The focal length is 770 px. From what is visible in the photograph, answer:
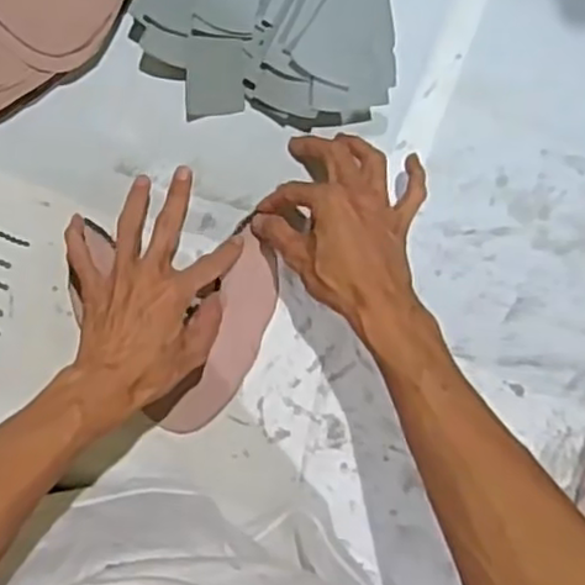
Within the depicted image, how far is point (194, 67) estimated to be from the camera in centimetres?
60.7

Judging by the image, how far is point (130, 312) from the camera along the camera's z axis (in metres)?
0.543

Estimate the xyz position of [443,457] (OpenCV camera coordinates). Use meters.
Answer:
(0.080, 0.089, 0.480)

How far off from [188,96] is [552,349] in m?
0.358

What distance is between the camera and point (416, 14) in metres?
0.653

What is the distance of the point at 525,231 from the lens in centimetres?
68.1

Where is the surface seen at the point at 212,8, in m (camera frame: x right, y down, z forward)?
(-0.061, -0.225, 0.586)

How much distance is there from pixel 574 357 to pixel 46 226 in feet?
1.442

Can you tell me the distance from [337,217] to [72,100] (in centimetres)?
24.0

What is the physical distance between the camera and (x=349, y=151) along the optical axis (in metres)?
0.601

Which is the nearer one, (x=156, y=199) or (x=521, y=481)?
(x=521, y=481)

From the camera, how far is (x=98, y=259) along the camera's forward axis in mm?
612

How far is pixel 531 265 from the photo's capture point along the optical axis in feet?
2.250

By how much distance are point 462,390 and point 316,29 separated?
28.5 centimetres

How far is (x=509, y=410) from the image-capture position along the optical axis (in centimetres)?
69.2

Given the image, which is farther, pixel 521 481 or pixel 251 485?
pixel 251 485

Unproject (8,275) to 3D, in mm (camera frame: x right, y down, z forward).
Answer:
(-234, -13, 611)

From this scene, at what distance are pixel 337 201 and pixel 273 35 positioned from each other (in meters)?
0.154

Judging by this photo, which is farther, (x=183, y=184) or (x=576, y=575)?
(x=183, y=184)

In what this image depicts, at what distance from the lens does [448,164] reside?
0.669 m

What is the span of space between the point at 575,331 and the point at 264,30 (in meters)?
0.348
